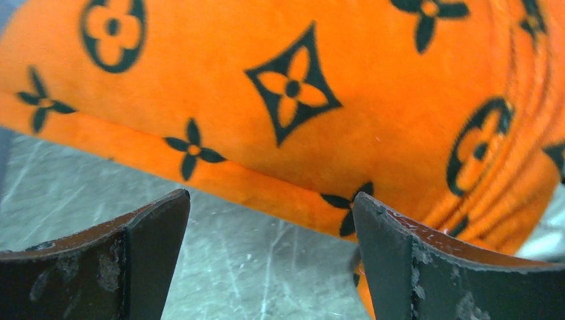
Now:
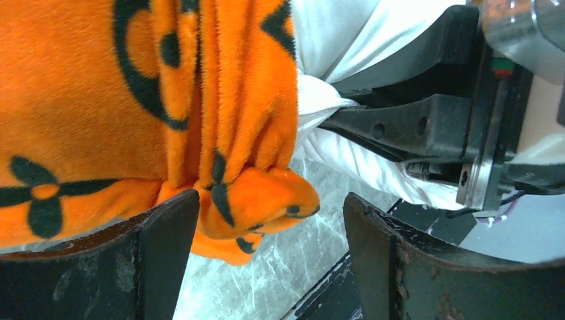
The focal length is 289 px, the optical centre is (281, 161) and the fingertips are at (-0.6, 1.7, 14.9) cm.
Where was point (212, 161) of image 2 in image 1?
[458, 221]
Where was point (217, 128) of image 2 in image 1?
[477, 202]
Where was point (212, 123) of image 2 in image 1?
[476, 198]
